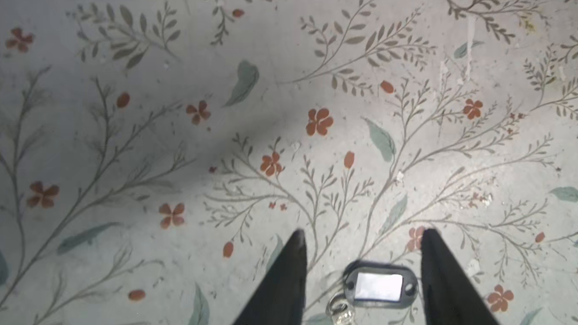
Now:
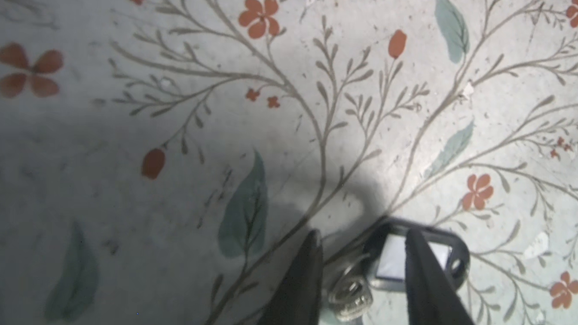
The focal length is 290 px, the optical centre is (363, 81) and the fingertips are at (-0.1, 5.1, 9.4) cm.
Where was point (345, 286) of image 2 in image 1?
[337, 306]
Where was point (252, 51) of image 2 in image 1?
[269, 183]
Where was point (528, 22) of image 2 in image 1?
[435, 124]
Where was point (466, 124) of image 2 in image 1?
[402, 197]
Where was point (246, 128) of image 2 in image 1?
[271, 223]
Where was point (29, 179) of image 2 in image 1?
[175, 265]
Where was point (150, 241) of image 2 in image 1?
[231, 290]
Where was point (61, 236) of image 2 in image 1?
[191, 291]
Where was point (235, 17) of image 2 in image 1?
[258, 167]
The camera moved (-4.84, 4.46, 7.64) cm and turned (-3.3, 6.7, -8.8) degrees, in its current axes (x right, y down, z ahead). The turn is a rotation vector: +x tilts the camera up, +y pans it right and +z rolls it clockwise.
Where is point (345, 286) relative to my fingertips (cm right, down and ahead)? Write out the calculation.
Match in image 1: (337, 306)
Lens distortion: small
Corrected for the turn = (337, 306) rotated by (3.3, -6.7, 8.8) degrees = (272, 276)
Parallax in x = 272 - 345 = -73 px
Pixels from centre = 272 - 363 = -91 px
Depth = (focal length * move right - pixels from centre * move ahead) / parallax = (290 * (-4.84) - (-91) * 7.64) / (-73) = (-1403.6 - (-695.24)) / (-73) = -708.36 / (-73) = 9.7 cm
Right of the camera ≈ -0.6 cm
Down from the camera ≈ 6.4 cm
Offset = (right, down, depth) - fingertips = (-0.6, 6.4, 9.7) - (-0.1, 5.1, 9.4) = (-0.5, 1.3, 0.3) cm
Is that point where the fingertips would close? maybe
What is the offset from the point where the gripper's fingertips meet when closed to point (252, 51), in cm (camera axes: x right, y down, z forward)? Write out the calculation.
Match in image 1: (269, 183)
Lens distortion: small, but non-square pixels can throw off triangulation
Depth by eye ≈ 9.0 cm
Right of the camera = (x - centre x) * depth / focal length = (252 - 363) * 9.0 / 290 = -3.4 cm
Down from the camera = (y - centre y) * depth / focal length = (51 - 81) * 9.0 / 290 = -0.9 cm
Offset = (right, down, depth) - fingertips = (-3.4, -0.9, 9.0) - (-0.1, 5.1, 9.4) = (-3.3, -6.0, -0.4) cm
Is that point where the fingertips would close? no
